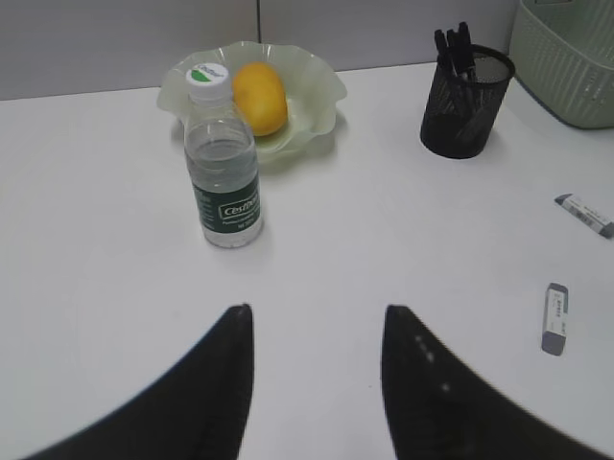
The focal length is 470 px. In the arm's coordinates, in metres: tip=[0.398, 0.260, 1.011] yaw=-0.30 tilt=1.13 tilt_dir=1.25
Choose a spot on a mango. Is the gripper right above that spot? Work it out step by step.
Mango: pixel (260, 96)
Where the gripper would land: below the picture
Offset right in the picture ≈ -0.049 m
Offset up in the picture ≈ 0.382 m
Picture right, in the arm's axes = (cos(yaw), sin(yaw)) = (cos(-0.30), sin(-0.30)) = (0.955, -0.296)
Picture up, in the arm's axes = (-sin(yaw), cos(yaw)) = (0.296, 0.955)
Move = offset right × picture right + offset up × picture up = -0.049 × (0.955, -0.296) + 0.382 × (0.296, 0.955) = (0.066, 0.379) m
New position = tip + move = (0.398, 0.260) + (0.066, 0.379) = (0.464, 0.639) m
Distance to move = √(0.066² + 0.379²) = 0.385 m
Lined up (within 0.02 m)? 0.385 ≥ 0.02, so no
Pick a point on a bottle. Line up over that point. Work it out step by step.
Bottle: pixel (223, 163)
Where the gripper would land: below the picture
Offset right in the picture ≈ -0.061 m
Offset up in the picture ≈ 0.205 m
Picture right, in the arm's axes = (cos(yaw), sin(yaw)) = (cos(-0.30), sin(-0.30)) = (0.955, -0.296)
Picture up, in the arm's axes = (-sin(yaw), cos(yaw)) = (0.296, 0.955)
Move = offset right × picture right + offset up × picture up = -0.061 × (0.955, -0.296) + 0.205 × (0.296, 0.955) = (0.002, 0.214) m
New position = tip + move = (0.398, 0.260) + (0.002, 0.214) = (0.400, 0.474) m
Distance to move = √(0.002² + 0.214²) = 0.214 m
Lined up already (within 0.02 m)? 0.214 ≥ 0.02, so no
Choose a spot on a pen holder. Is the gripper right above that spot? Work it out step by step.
Pen holder: pixel (465, 109)
Where the gripper would land: below the picture
Offset right in the picture ≈ 0.161 m
Offset up in the picture ≈ 0.348 m
Picture right, in the arm's axes = (cos(yaw), sin(yaw)) = (cos(-0.30), sin(-0.30)) = (0.955, -0.296)
Picture up, in the arm's axes = (-sin(yaw), cos(yaw)) = (0.296, 0.955)
Move = offset right × picture right + offset up × picture up = 0.161 × (0.955, -0.296) + 0.348 × (0.296, 0.955) = (0.257, 0.285) m
New position = tip + move = (0.398, 0.260) + (0.257, 0.285) = (0.655, 0.545) m
Distance to move = √(0.257² + 0.285²) = 0.384 m
Lined up (within 0.02 m)? 0.384 ≥ 0.02, so no
